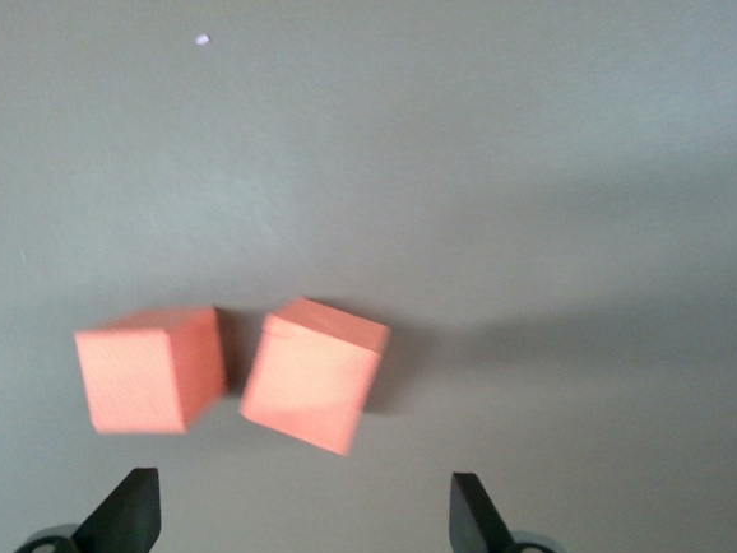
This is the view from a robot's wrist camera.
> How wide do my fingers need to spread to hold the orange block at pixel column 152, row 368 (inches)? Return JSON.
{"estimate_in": 3.3}
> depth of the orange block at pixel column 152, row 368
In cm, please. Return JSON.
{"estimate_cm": 27.6}
